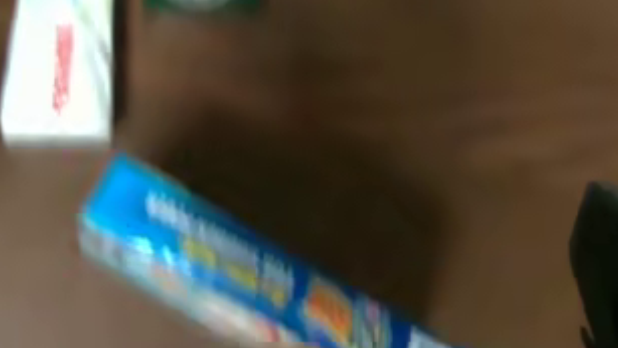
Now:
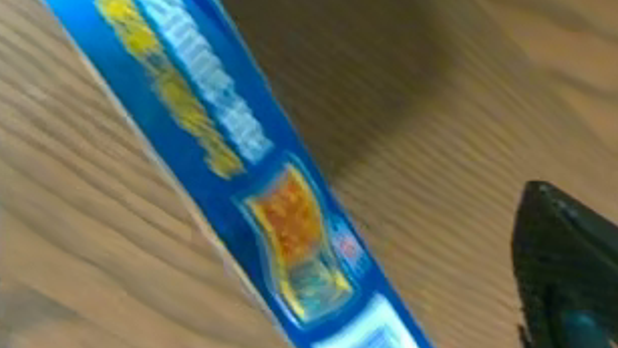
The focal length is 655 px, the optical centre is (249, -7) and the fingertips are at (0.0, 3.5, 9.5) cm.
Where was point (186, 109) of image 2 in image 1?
[245, 276]
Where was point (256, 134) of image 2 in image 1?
[288, 271]
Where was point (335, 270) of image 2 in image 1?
[373, 328]
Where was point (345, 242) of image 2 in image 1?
[371, 311]
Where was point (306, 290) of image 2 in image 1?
[365, 345]
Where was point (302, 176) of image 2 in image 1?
[323, 282]
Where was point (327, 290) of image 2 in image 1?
[376, 340]
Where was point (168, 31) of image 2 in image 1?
[217, 244]
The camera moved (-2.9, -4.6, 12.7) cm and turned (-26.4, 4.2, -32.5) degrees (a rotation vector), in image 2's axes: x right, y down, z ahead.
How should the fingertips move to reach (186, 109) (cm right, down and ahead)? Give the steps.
Same point in image 1: (245, 276)
Lens distortion: small
Without the rotation = (245, 276) rotated by (26.4, -4.2, 32.5) degrees = (140, -82)
Disparity in y = -82 - 109 = -191 px
Pixels from centre = -82 - (-7) = -75 px
Depth = (focal length * move down - pixels from centre * move ahead) / disparity = (655 * (-4.6) - (-75) * 12.7) / (-191) = (-3013 - (-952.5)) / (-191) = -2060.5 / (-191) = 10.8 cm
Right of the camera = (x - centre x) * depth / focal length = (186 - 249) * 10.8 / 655 = -1.0 cm
Down from the camera = (y - centre y) * depth / focal length = (109 - (-7)) * 10.8 / 655 = 1.9 cm
Offset = (right, down, depth) - fingertips = (-1.0, 1.9, 10.8) - (0.0, 3.5, 9.5) = (-1.0, -1.6, 1.3) cm
If I closed now, would that point be between the fingertips? no
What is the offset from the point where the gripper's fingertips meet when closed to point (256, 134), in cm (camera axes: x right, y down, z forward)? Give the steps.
Same point in image 1: (288, 271)
Lens distortion: small
Without the rotation = (288, 271) rotated by (26.4, -4.2, 32.5) degrees = (177, -64)
Disparity in y = -64 - 134 = -198 px
Pixels from centre = -64 - (-7) = -57 px
Depth = (focal length * move down - pixels from centre * move ahead) / disparity = (655 * (-4.6) - (-57) * 12.7) / (-198) = (-3013 - (-723.9)) / (-198) = -2289.1 / (-198) = 11.6 cm
Right of the camera = (x - centre x) * depth / focal length = (256 - 249) * 11.6 / 655 = 0.1 cm
Down from the camera = (y - centre y) * depth / focal length = (134 - (-7)) * 11.6 / 655 = 2.5 cm
Offset = (right, down, depth) - fingertips = (0.1, 2.5, 11.6) - (0.0, 3.5, 9.5) = (0.1, -1.0, 2.1) cm
If I closed now, would that point be between the fingertips? no
